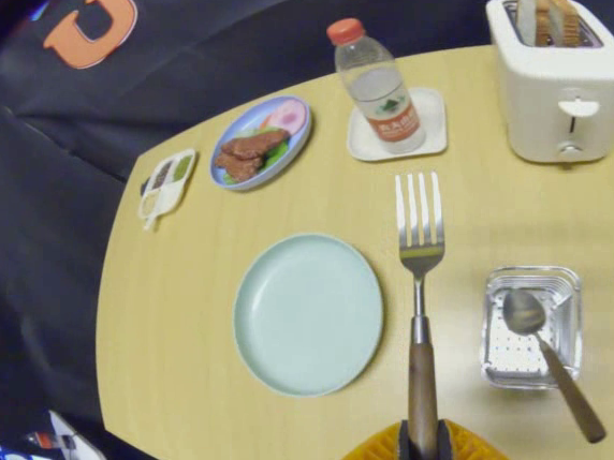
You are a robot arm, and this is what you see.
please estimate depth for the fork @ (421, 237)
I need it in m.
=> Depth: 0.171 m.
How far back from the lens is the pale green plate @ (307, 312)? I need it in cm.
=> Maybe 39.0 cm.
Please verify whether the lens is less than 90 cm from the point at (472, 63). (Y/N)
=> Y
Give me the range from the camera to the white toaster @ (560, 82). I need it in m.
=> Approximately 0.203 m.
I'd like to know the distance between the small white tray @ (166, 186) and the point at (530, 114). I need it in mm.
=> Straight line: 647 mm.
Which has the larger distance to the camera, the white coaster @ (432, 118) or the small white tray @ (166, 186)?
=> The small white tray is deeper.
